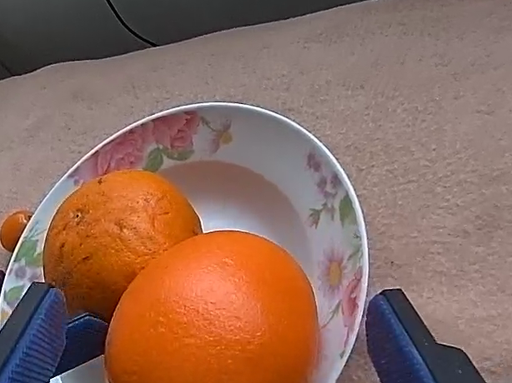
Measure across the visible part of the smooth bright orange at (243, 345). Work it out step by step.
True size: about 5.9 cm
Endpoints: (112, 319), (317, 361)
Size in pixels = sqrt((317 - 112)^2 + (361 - 319)^2) = 209 px
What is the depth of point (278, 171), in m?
0.215
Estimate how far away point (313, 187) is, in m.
0.198
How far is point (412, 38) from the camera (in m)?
0.246
